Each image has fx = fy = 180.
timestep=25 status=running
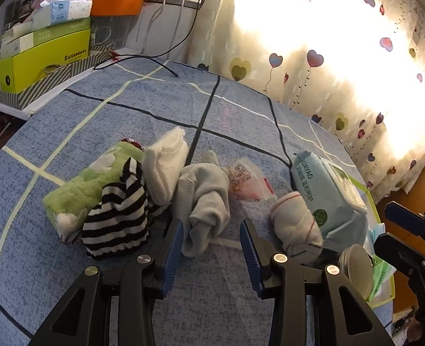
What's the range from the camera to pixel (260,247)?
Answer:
Roughly 8.4 cm.
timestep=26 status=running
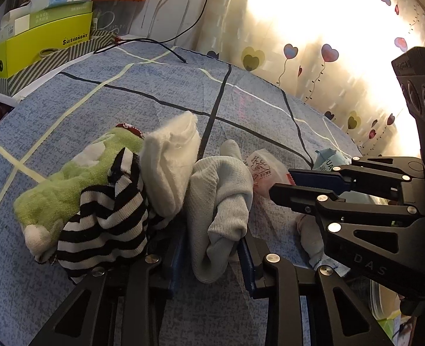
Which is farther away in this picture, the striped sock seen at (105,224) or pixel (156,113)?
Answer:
Pixel (156,113), it's more distant.
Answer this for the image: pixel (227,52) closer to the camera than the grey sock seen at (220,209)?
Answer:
nope
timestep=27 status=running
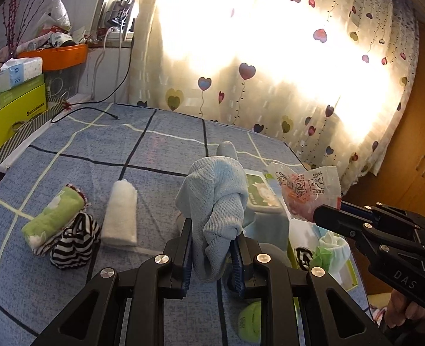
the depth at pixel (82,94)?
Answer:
Depth: 54.1 cm.
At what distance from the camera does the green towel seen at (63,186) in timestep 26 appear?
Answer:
About 7.3 cm.
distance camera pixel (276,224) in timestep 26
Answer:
About 15.7 cm.
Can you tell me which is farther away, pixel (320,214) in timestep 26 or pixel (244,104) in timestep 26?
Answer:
It would be pixel (244,104) in timestep 26.
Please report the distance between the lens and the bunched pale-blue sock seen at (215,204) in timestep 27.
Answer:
About 10.2 cm.
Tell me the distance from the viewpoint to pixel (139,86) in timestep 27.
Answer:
Pixel (139,86) in timestep 27 sits about 49.9 cm away.
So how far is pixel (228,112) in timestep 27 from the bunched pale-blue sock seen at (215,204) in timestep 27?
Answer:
They're about 63.9 cm apart.
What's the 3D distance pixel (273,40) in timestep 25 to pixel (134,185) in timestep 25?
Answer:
My estimate is 55.5 cm.
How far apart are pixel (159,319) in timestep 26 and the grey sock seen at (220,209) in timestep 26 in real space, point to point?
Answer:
They're about 7.8 cm apart.
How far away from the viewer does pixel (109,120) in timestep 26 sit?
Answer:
The depth is 16.2 cm.
